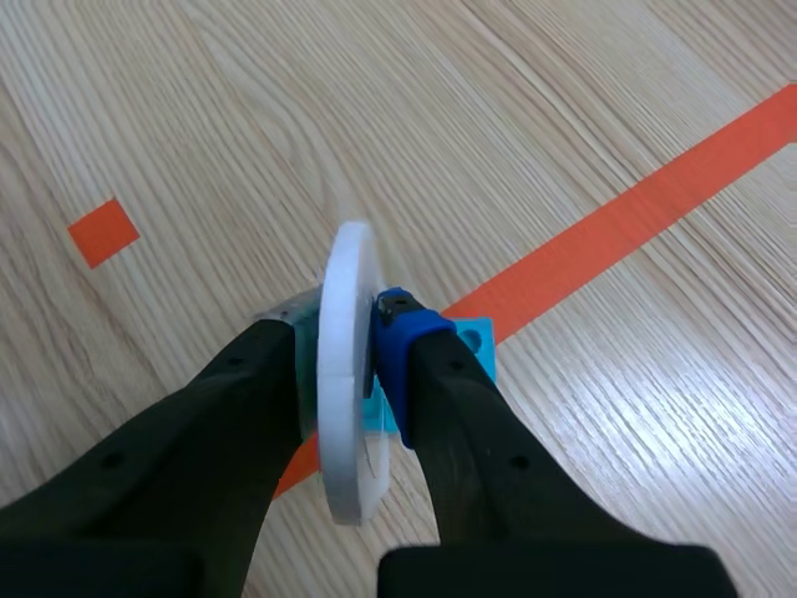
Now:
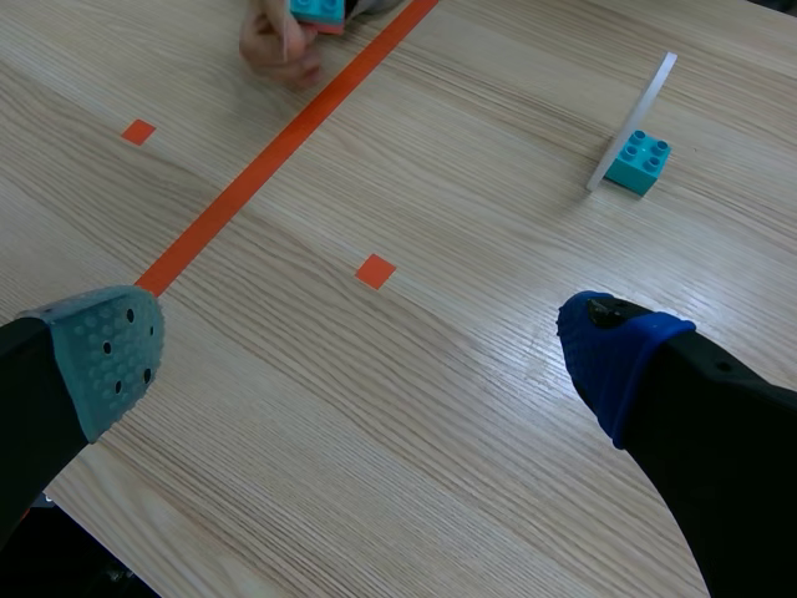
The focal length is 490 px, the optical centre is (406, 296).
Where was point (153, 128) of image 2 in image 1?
[131, 231]
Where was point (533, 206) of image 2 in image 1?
out of view
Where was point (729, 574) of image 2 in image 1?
on the gripper
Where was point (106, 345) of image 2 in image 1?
on the gripper
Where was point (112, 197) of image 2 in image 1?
out of view
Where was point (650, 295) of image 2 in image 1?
out of view
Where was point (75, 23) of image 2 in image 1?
out of view
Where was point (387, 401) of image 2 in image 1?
out of view
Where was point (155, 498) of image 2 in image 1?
out of view
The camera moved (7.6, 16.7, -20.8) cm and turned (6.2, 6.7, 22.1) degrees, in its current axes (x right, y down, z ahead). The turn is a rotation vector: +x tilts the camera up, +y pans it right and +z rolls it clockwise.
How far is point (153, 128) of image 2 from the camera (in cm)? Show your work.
In image 1: (131, 231)
Lens distortion: small
Corrected for the turn = (131, 231) rotated by (-6.2, -6.7, -22.1) degrees = (56, 408)
Shift in y = 408 - 128 = 280 px
Pixels from centre = 408 - 296 = 112 px
Depth = (focal length × move down - pixels from centre × move ahead) / shift = (490 × 16.7 - 112 × (-20.8)) / 280 = (8183 - (-2329.6)) / 280 = 10512.6 / 280 = 37.5 cm
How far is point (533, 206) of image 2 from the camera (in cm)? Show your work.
In image 1: out of view, so can't triangulate
Depth by eye ≈ 34.1 cm
